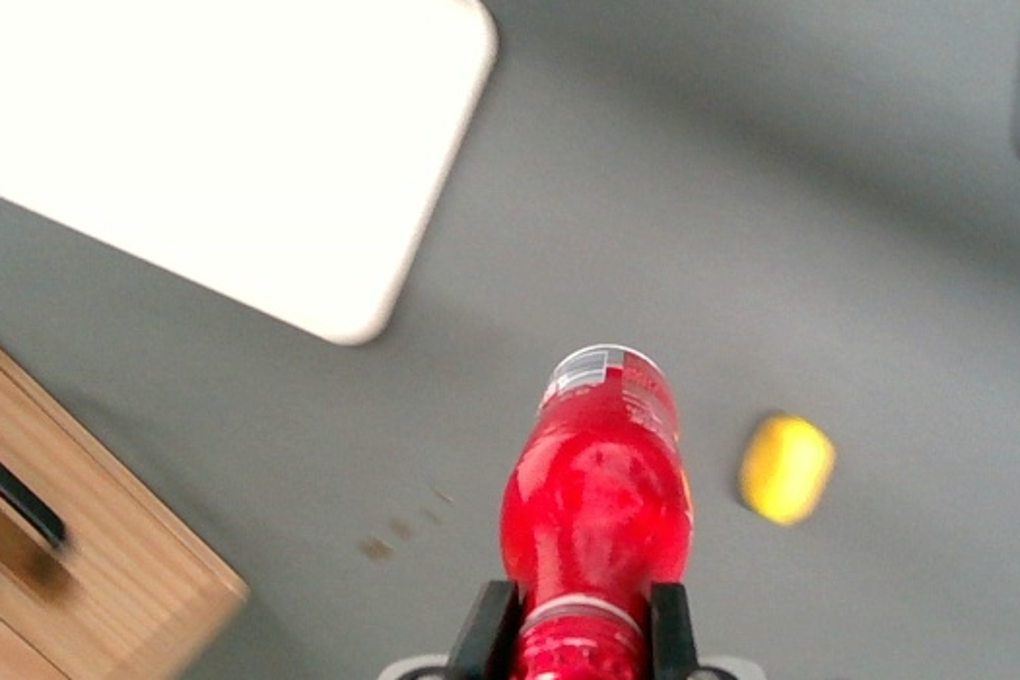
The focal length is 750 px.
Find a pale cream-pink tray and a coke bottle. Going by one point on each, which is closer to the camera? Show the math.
Pale cream-pink tray: at (226, 117), depth ≈ 52.8 cm
Coke bottle: at (595, 523), depth ≈ 15.6 cm
Compare the depths: 15.6 < 52.8
Closer: coke bottle
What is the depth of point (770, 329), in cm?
57.8
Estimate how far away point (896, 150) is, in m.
0.55
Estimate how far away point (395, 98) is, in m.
0.53
